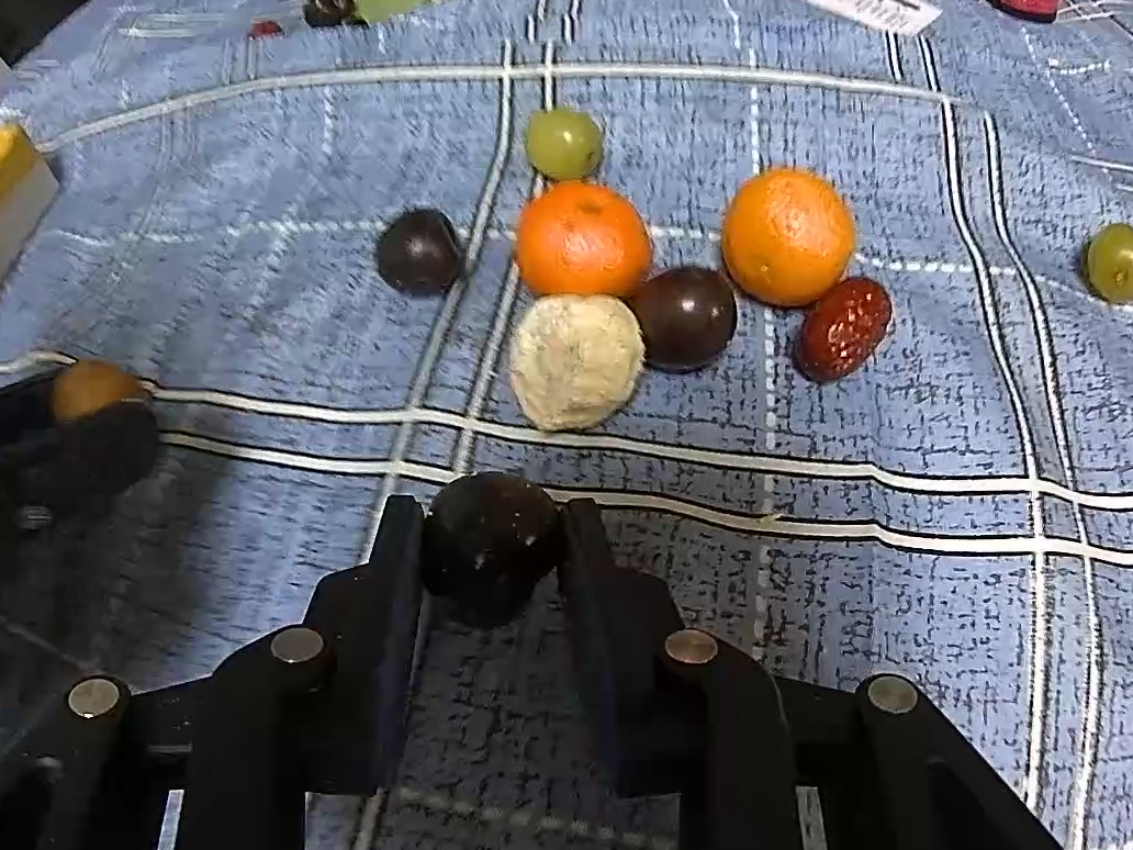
If the image is split into two equal columns numbered 0 and 1 from the left, which holds the red date, column 0 or column 1? column 1
To slip past the red date without contact, should the gripper travel along the left or right part of the frame? left
If the robot collected items in top-down order as shown in the photo, which of the pale rough ball or the dark round fruit at (493, 556) would be collected later? the dark round fruit
